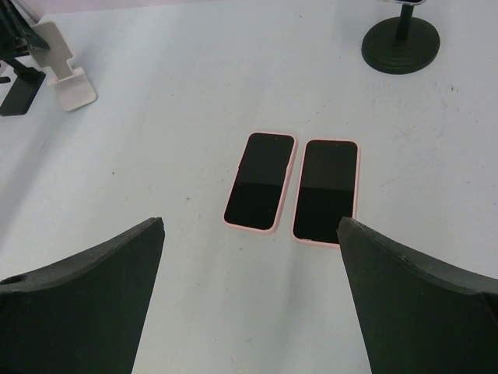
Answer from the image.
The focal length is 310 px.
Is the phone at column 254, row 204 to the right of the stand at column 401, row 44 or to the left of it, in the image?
left

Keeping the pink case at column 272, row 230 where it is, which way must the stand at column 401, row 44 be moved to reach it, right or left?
left

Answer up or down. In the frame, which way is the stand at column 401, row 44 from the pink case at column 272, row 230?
up

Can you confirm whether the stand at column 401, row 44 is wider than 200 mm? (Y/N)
N

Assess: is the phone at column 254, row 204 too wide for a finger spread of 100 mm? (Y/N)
N

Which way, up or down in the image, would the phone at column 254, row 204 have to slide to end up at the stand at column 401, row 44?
up

